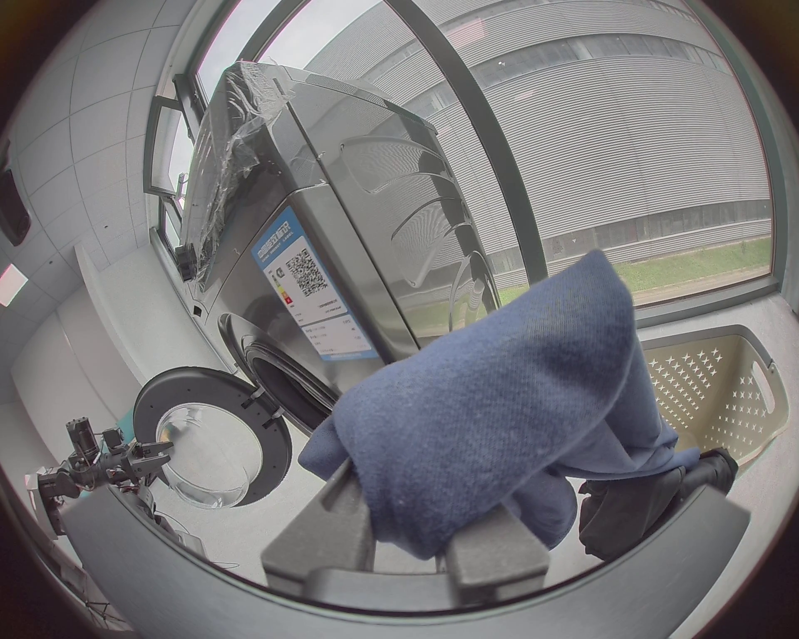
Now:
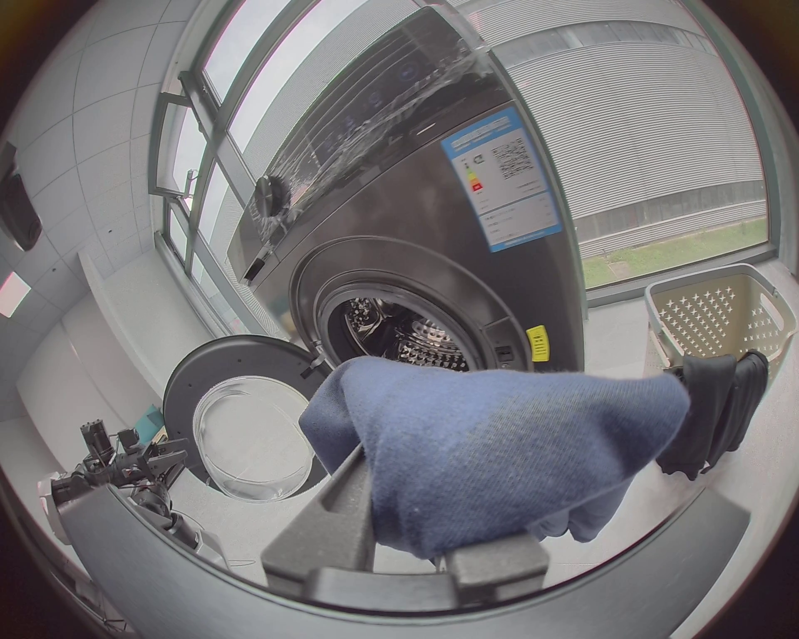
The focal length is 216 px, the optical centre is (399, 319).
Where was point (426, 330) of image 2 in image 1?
hidden
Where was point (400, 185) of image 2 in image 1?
[244, 285]
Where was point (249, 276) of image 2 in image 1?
[196, 313]
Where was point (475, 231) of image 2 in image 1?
[304, 338]
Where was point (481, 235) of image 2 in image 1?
[311, 343]
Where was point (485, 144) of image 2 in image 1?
[280, 256]
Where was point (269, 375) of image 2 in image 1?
[214, 404]
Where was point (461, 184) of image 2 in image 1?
[278, 296]
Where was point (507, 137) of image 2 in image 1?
[294, 248]
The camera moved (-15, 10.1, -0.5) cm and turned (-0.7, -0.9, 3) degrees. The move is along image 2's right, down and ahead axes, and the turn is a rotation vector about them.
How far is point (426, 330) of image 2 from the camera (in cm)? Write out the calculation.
Match in image 1: hidden, so can't triangulate
Depth by eye ~ 69.8 cm
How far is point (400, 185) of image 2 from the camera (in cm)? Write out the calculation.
Match in image 1: (244, 285)
Lens distortion: too large to triangulate
Depth by eye ~ 18.7 cm
